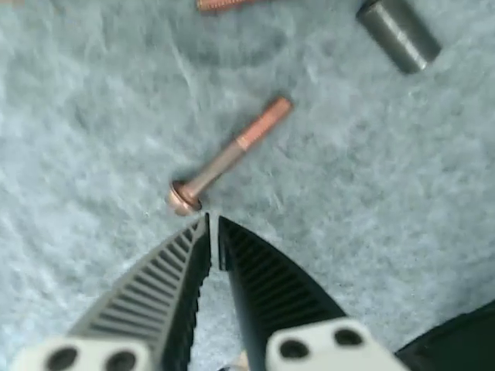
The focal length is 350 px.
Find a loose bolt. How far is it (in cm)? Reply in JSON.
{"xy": [233, 155], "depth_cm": 16.6}
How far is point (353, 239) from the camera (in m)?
0.196
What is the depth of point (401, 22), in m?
0.139
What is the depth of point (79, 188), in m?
0.179
